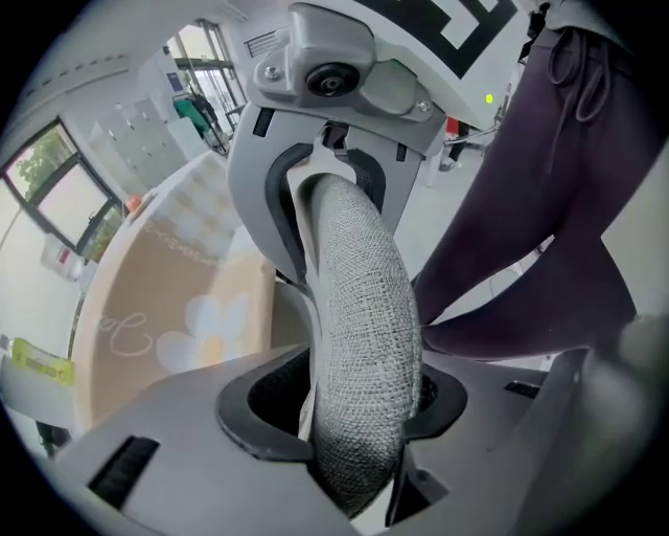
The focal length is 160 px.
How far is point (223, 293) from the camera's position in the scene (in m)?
0.24

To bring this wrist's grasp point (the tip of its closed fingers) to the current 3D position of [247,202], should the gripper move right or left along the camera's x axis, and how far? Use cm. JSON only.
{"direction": "left", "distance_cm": 6.3}

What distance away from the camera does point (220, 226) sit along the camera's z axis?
0.29 metres

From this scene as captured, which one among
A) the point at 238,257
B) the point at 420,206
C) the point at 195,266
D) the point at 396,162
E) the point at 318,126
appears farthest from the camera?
the point at 420,206

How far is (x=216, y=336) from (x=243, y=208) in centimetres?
22.0

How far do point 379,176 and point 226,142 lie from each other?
13.295 feet

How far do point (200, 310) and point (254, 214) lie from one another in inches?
9.22

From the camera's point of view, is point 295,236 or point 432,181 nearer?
point 295,236

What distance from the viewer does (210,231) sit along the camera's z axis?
27.1cm

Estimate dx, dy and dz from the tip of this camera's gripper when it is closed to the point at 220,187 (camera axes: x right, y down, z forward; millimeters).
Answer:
(-291, -246, 199)

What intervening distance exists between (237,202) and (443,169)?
1.72 metres

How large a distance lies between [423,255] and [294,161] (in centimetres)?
96.1

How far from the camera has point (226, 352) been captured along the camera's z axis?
0.604 feet

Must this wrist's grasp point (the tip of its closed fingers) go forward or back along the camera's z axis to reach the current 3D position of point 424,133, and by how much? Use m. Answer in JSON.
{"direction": "back", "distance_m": 0.029}

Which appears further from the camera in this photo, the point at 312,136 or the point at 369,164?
the point at 369,164

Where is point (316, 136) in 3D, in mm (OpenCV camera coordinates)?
(-12, -75, 75)

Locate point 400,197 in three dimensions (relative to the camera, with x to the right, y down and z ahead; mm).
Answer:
(48, -52, 107)

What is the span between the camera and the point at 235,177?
7.5cm

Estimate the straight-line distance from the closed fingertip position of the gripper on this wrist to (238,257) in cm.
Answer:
27.2

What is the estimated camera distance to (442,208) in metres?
0.99

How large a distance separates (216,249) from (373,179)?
323mm

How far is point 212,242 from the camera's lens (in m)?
0.27

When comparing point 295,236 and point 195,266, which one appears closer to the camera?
point 295,236

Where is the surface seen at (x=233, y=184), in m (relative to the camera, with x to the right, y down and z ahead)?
(-0.061, -0.049, 0.077)

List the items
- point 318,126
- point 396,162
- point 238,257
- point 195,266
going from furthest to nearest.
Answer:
point 238,257 > point 195,266 > point 396,162 > point 318,126

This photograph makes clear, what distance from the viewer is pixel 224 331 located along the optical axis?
20.2cm

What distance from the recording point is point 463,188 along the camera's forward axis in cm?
104.6
